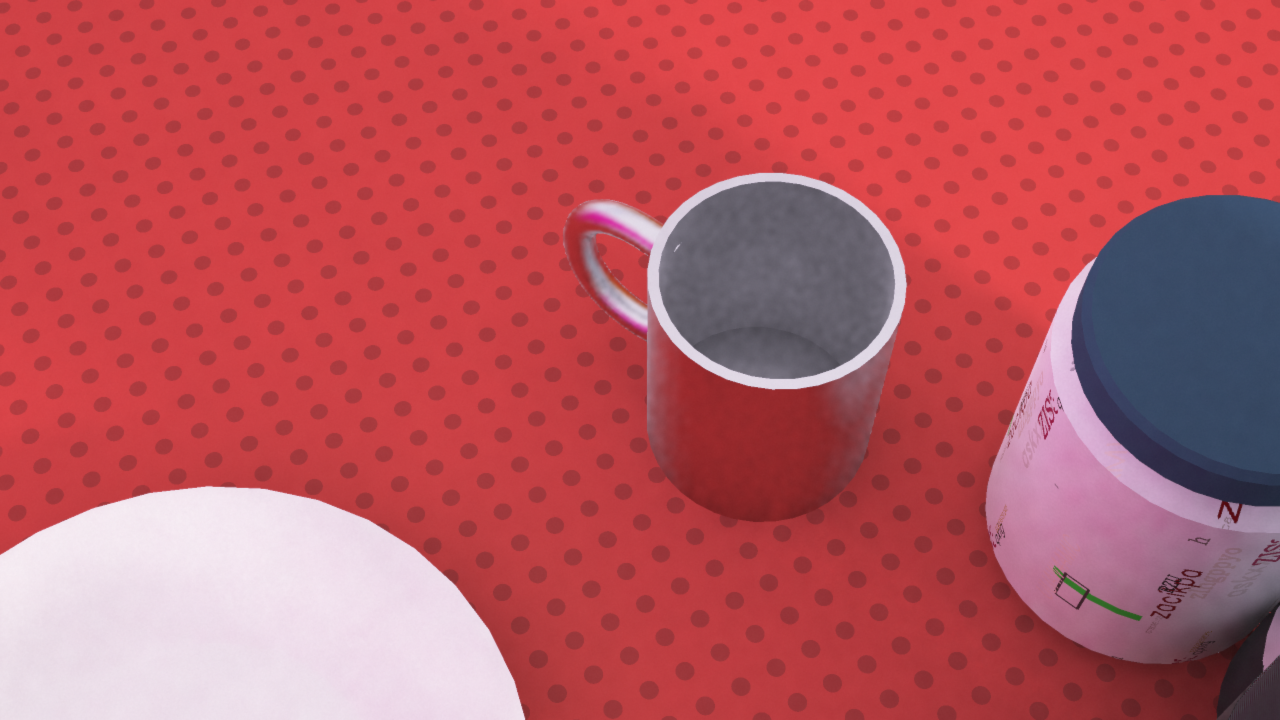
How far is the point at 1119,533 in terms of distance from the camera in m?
0.408

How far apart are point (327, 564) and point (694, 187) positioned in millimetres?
182

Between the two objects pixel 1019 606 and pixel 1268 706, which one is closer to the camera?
pixel 1268 706

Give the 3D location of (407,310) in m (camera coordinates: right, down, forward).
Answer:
(-0.076, -0.016, 0.530)

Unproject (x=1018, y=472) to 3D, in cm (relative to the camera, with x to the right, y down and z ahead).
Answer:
(10.4, 3.1, 44.5)

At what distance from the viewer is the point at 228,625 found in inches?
18.45

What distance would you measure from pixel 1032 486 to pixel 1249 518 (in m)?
0.065

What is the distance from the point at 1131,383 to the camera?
383 millimetres

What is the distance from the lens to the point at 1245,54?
0.584 m

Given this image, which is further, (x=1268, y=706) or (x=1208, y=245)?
(x=1208, y=245)

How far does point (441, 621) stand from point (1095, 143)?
0.282 metres

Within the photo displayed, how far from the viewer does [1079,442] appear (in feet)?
1.309

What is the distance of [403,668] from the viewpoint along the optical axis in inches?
17.96

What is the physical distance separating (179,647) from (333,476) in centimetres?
6.8

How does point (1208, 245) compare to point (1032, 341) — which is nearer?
point (1208, 245)

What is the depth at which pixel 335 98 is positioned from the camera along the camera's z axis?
57.4 centimetres

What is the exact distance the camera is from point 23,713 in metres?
0.455
